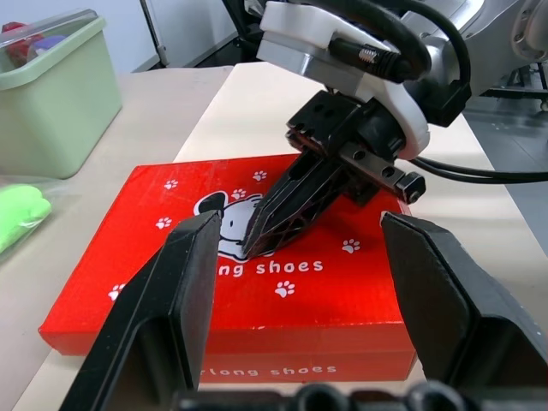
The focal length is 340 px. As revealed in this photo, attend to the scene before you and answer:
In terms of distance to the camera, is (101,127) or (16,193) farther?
(101,127)

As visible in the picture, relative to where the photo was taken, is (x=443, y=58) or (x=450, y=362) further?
(x=443, y=58)

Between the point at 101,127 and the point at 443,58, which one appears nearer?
the point at 443,58

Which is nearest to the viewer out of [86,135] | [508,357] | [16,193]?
[508,357]

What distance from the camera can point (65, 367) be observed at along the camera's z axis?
0.774 feet

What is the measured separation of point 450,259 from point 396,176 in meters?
0.089

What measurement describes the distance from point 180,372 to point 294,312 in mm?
108

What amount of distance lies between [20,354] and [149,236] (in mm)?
143

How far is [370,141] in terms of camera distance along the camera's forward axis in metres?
0.168

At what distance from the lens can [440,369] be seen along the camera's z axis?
0.070 m

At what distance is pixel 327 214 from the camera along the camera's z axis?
21.0cm

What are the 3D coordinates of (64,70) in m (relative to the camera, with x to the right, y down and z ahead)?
(-0.265, -0.172, 0.426)

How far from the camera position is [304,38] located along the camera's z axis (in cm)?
14.3

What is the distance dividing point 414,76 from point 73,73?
466 mm

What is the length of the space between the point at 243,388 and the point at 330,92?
0.612 ft

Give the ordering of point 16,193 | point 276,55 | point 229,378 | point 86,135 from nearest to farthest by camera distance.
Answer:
point 276,55 → point 229,378 → point 16,193 → point 86,135

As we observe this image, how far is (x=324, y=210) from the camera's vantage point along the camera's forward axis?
193 mm

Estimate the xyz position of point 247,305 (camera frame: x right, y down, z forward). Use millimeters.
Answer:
(-13, 52, 175)

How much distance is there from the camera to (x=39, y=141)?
39.2 centimetres

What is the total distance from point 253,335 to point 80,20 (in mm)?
552

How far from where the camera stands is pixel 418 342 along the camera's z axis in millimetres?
79

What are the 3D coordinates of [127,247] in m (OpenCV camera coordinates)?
(-0.096, 0.028, 0.223)

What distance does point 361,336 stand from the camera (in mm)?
167
